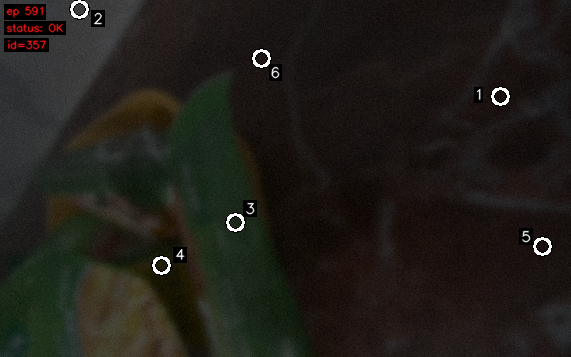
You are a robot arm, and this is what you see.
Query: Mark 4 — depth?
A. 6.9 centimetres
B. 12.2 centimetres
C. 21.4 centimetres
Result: C
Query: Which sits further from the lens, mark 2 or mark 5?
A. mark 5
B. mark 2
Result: B
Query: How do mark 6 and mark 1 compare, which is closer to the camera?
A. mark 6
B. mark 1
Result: B
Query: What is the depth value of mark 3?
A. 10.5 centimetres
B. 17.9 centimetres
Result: A
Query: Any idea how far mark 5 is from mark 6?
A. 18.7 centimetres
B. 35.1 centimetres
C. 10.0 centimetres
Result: A
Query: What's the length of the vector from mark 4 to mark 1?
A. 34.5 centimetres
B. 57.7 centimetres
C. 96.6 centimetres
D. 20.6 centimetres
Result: D
